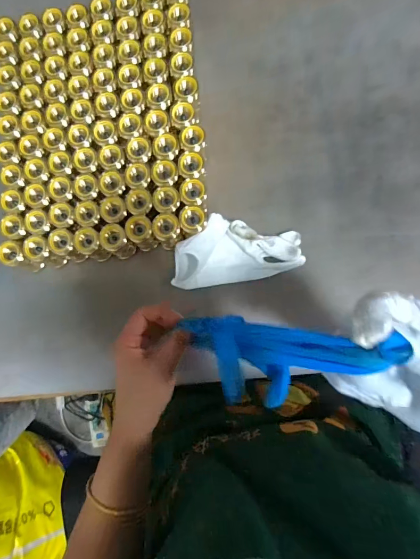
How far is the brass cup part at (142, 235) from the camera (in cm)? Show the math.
Edge pixels: (135, 215), (145, 251)
True span ≈ 4.6 cm
Apparent span = √((145 - 135)² + (251 - 215)²) = 37 px
Focal length ≈ 320 px
Distance = focal length · true span / apparent span = 320 · 4.6 / 37 = 39.8 cm
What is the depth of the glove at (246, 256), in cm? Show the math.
Edge pixels: (174, 255), (300, 237)
True span ≈ 15.1 cm
Apparent span = √((300 - 174)² + (255 - 237)²) = 127 px
Distance = focal length · true span / apparent span = 320 · 15.1 / 127 = 38.0 cm
